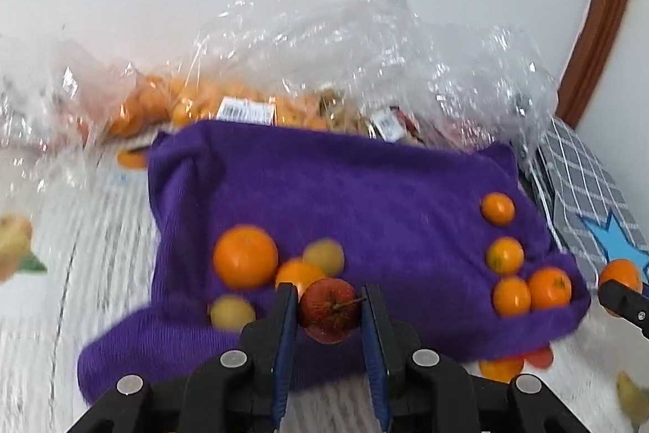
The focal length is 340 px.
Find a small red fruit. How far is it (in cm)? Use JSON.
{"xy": [328, 306], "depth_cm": 11.2}
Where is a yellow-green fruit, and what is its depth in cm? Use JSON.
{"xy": [325, 253], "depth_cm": 21.9}
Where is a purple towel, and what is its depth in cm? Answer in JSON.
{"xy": [405, 218], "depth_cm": 30.0}
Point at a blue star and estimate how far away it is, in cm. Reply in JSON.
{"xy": [615, 246], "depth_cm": 33.5}
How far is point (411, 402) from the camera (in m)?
0.07
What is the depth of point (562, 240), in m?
0.31
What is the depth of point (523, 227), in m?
0.31
